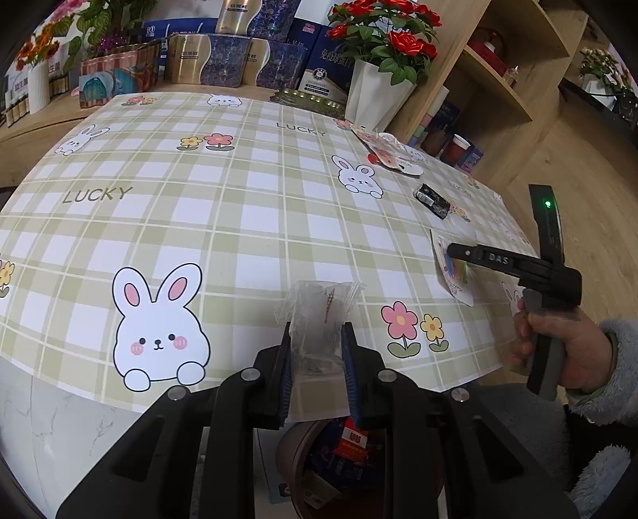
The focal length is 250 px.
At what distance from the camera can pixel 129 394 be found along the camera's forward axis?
0.337 ft

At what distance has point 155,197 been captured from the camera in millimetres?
197

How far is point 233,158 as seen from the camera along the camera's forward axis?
27.2 centimetres

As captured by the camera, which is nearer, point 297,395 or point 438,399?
point 438,399

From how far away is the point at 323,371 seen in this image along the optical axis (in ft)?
0.466

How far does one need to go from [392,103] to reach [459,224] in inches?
15.15

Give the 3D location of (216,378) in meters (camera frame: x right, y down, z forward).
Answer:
(-0.064, 0.071, 0.134)

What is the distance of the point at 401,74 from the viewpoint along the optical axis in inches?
15.33

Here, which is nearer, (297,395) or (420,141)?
(297,395)

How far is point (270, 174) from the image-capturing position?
0.275 metres

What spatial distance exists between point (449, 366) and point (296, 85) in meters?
0.850

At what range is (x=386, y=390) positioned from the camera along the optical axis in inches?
2.72

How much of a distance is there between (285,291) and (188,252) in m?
0.086

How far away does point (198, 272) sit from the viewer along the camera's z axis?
172 millimetres

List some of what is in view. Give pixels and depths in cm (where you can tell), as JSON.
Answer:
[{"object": "crumpled clear plastic bag", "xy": [319, 311]}, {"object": "brown bin", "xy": [298, 471], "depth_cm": 21.7}]

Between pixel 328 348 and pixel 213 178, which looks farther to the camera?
pixel 213 178

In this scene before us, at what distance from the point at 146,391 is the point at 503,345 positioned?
1.247ft

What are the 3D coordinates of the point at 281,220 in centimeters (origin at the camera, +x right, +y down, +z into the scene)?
(-3.5, -4.4, 23.5)
